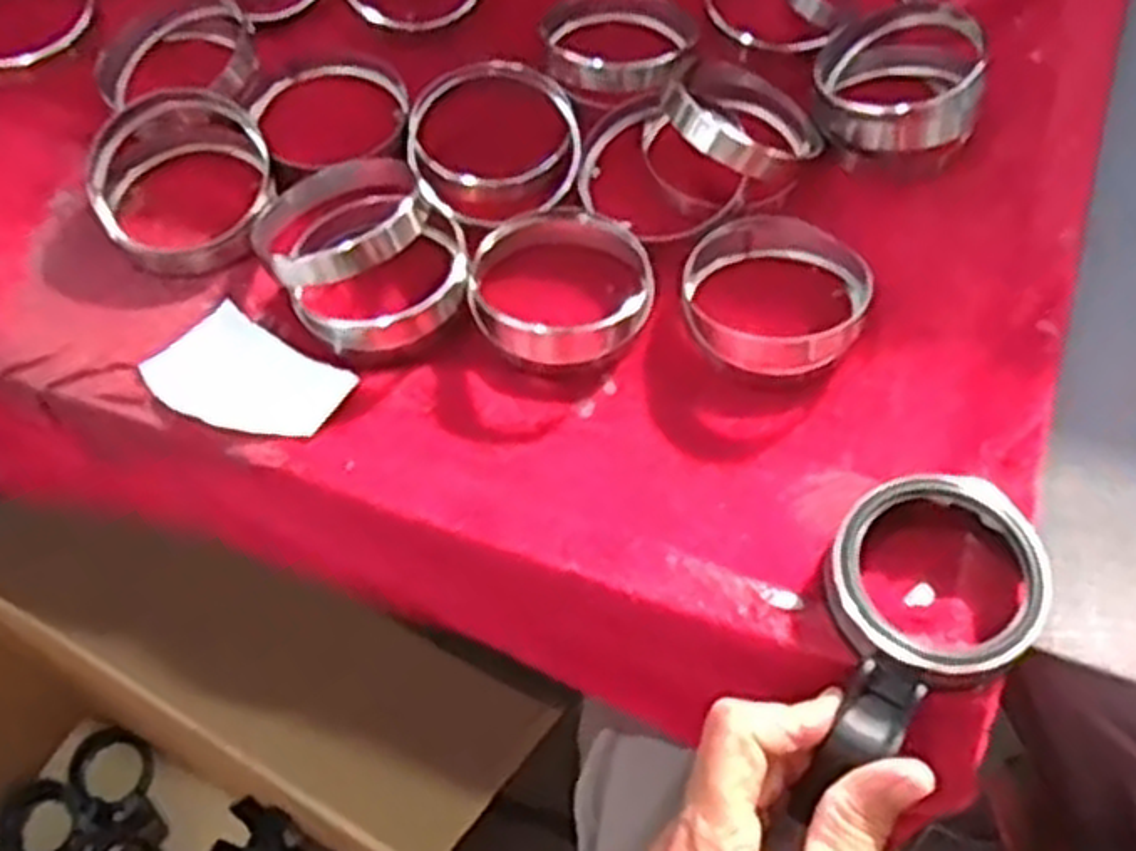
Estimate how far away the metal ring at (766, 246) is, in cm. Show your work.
Opposite edges: (681, 292), (873, 292)
Real size ≈ 7.6 cm
Size in the image = 873 - 681 = 192 px
Focal length ≈ 1130 px
Distance = focal length × real size / size in the image = 1130 × 7.6 / 192 = 44.7 cm
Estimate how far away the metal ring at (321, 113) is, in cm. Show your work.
Opposite edges: (247, 108), (410, 108)
Real size ≈ 7.3 cm
Size in the image = 410 - 247 = 163 px
Distance = focal length × real size / size in the image = 1130 × 7.3 / 163 = 50.6 cm
